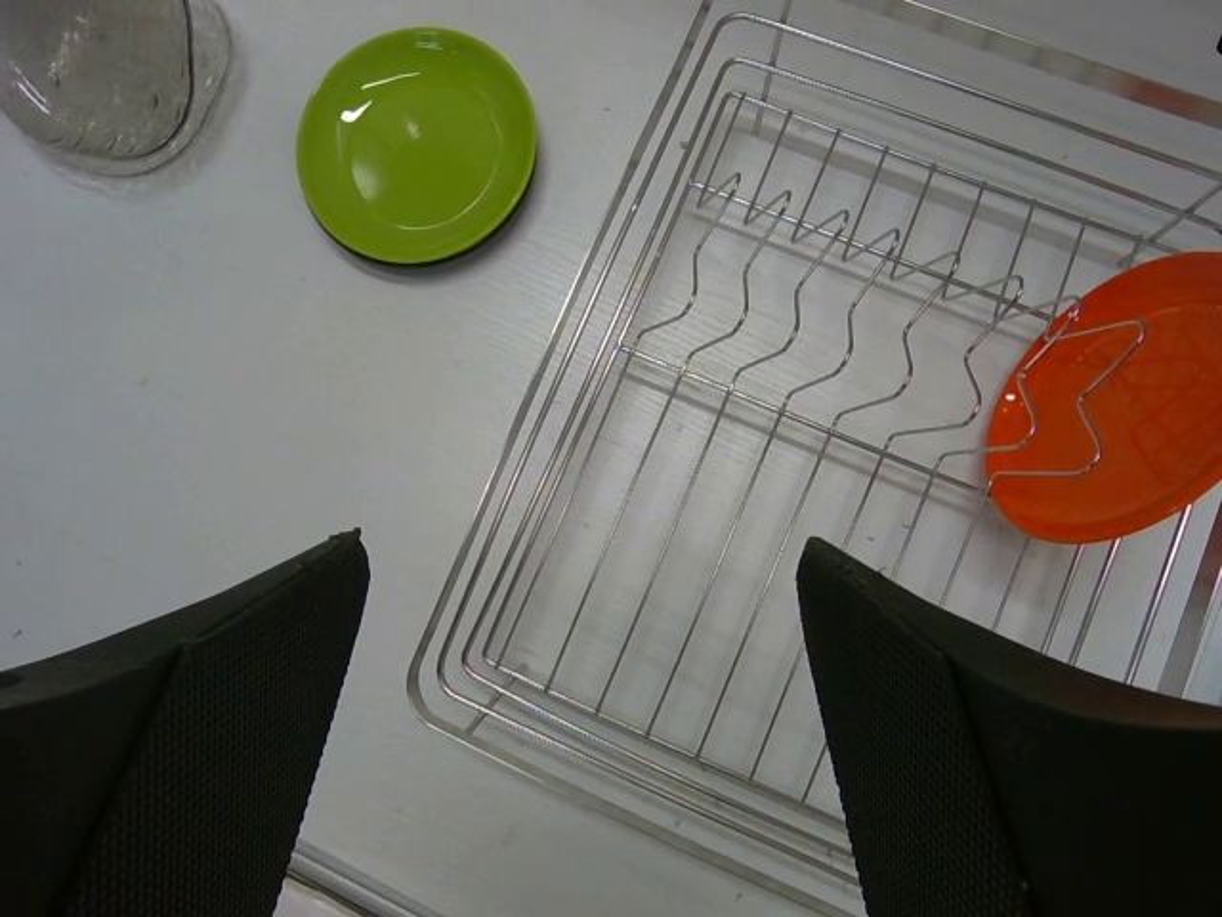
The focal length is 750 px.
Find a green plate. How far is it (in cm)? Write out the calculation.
Pixel: (417, 138)
Endpoints: (296, 145), (535, 145)
Size in the image = 535 - 296 = 239 px
Physical size ~ 15.1 cm
Depth = focal length * physical size / size in the image = 750 * 15.1 / 239 = 47.4 cm
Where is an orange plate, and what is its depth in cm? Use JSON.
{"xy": [1156, 409], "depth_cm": 33.5}
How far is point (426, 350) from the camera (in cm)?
46.5
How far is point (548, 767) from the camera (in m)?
0.433
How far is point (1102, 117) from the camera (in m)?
0.451
